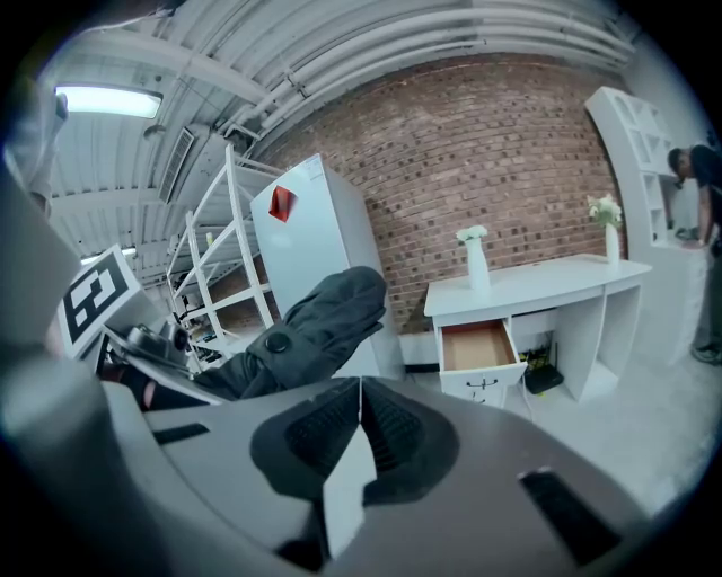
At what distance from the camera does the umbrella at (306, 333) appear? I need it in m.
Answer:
about 0.116 meters
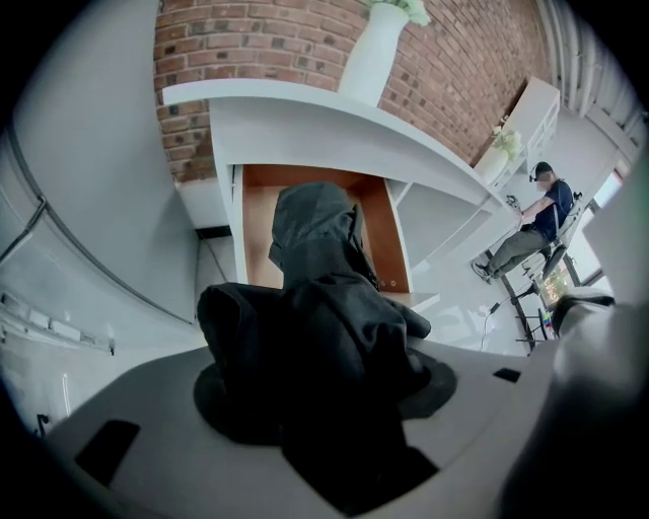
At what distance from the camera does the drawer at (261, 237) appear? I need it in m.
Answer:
about 0.283 meters
